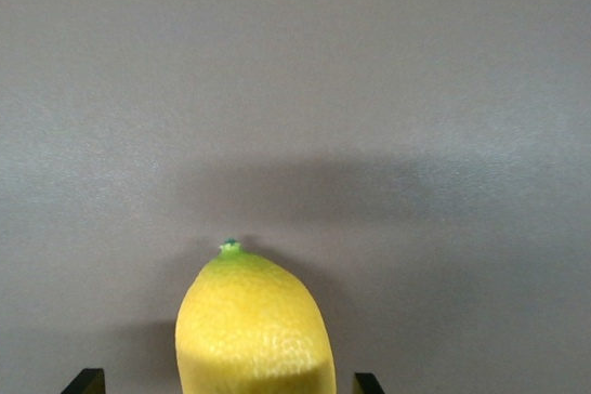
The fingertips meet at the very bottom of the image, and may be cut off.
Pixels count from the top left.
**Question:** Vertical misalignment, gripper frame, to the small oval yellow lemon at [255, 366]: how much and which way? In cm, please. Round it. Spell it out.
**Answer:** Up two centimetres

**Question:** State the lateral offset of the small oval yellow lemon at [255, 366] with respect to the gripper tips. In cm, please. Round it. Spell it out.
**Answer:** Right one centimetre

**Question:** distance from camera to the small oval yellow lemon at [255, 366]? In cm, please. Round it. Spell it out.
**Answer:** Fifteen centimetres

